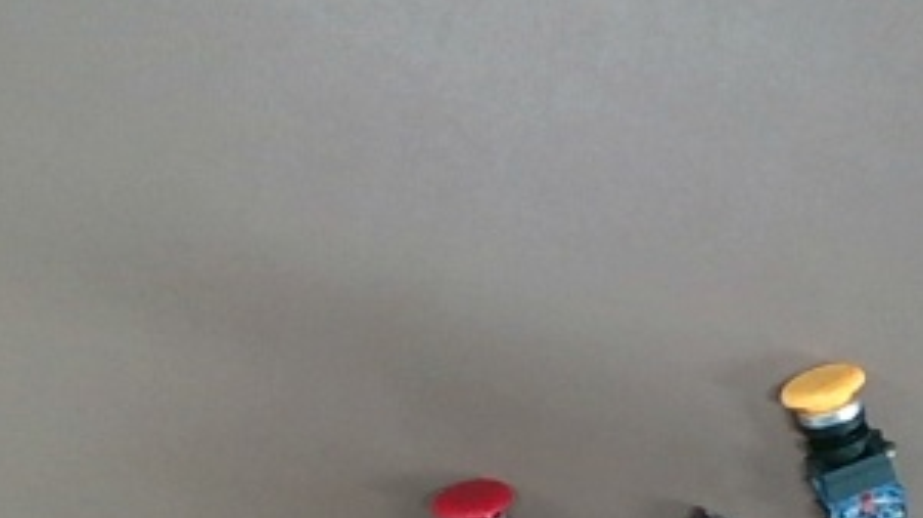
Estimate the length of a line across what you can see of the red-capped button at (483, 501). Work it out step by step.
Real size ≈ 3.8 cm
Edges: (433, 510), (515, 496)
Apparent size = √((515 − 433)² + (510 − 496)²) = 83 px
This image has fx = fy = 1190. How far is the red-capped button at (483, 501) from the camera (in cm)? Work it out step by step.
Depth = focal length × real size / apparent size = 1190 × 3.8 / 83 = 54.5 cm
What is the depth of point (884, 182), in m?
0.545
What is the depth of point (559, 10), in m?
0.535
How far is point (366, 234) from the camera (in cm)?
55.3
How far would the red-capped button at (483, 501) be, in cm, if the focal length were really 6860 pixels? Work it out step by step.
Depth = focal length × real size / apparent size = 6860 × 3.8 / 83 = 314.1 cm
